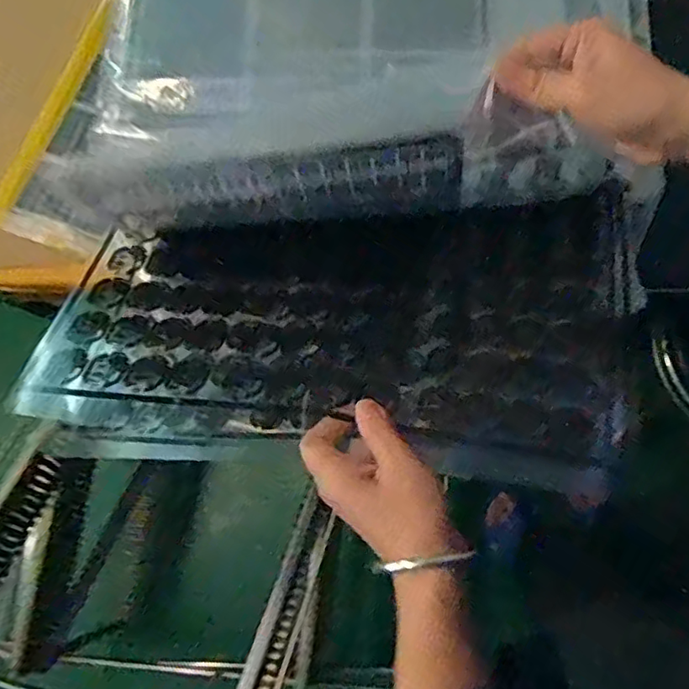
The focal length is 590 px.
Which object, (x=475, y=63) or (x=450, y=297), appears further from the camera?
(x=475, y=63)

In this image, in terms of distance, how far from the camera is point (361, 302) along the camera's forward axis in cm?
45.0

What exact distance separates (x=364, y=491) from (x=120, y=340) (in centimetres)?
22.9

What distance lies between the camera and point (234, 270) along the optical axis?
1.616 ft

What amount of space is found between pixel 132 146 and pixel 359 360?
30.0 cm

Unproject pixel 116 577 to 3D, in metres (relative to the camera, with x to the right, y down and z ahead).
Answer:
(-0.375, 0.399, 1.091)

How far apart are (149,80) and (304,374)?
33.6 centimetres

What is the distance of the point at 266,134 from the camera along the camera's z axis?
53.5 centimetres

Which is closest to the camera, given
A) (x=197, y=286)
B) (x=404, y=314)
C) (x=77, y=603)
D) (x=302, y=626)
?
(x=404, y=314)

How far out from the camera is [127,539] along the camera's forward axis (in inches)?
44.64

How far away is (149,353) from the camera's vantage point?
1.475ft

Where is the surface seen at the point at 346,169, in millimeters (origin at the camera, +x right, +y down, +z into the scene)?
(5, -111, 386)

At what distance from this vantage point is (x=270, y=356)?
0.424 m

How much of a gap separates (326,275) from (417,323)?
0.278ft

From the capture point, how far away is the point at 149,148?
0.558m

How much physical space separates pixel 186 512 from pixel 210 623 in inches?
8.30

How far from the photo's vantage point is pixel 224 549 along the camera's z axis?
121.5cm

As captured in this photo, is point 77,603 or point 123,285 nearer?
point 123,285

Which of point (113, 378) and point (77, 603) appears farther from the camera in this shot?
point (77, 603)

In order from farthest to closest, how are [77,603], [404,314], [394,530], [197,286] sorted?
[77,603], [197,286], [404,314], [394,530]

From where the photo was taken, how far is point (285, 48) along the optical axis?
1.844ft

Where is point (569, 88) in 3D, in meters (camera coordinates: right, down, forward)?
(0.132, -0.149, 0.331)

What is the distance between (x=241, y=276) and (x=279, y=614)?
0.610 metres
